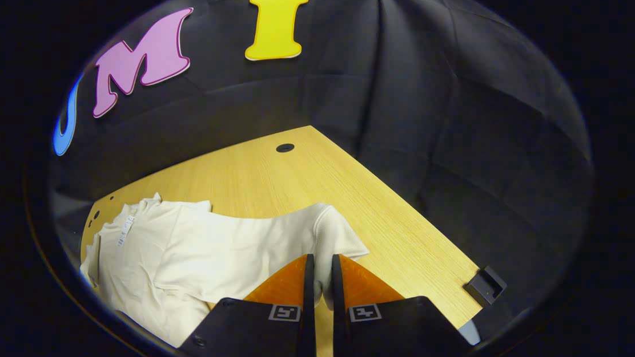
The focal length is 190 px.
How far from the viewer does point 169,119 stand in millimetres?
391

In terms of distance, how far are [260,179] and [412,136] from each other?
1.731 feet

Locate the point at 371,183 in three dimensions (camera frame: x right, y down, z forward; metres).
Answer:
(0.110, 0.012, 0.361)

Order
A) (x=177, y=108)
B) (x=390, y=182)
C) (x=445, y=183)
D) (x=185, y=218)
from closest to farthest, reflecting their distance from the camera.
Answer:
(x=185, y=218), (x=177, y=108), (x=445, y=183), (x=390, y=182)

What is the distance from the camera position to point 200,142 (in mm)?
518

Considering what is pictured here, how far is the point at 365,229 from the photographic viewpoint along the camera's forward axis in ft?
0.880

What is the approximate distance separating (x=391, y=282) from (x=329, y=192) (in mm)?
216

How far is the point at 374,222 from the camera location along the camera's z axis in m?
0.278

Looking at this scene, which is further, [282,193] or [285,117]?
[285,117]

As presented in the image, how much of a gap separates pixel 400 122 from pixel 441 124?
15.3 centimetres

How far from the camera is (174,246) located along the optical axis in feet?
0.753

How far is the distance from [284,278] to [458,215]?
0.668 metres

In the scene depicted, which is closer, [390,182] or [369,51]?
[369,51]

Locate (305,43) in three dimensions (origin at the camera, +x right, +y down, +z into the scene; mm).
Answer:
(-36, -478, 420)

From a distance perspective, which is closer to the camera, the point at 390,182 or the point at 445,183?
the point at 445,183

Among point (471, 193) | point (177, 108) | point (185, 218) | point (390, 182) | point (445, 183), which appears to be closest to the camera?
point (185, 218)

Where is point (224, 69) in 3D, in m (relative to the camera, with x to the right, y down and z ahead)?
(-0.262, -0.347, 0.378)

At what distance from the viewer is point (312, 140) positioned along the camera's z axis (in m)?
0.570

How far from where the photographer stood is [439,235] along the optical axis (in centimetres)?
23.3

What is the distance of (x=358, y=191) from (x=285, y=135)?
39.1cm

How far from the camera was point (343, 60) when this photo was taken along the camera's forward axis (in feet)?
1.679

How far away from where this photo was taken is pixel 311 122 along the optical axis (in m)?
0.673

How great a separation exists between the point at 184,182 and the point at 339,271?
0.516m
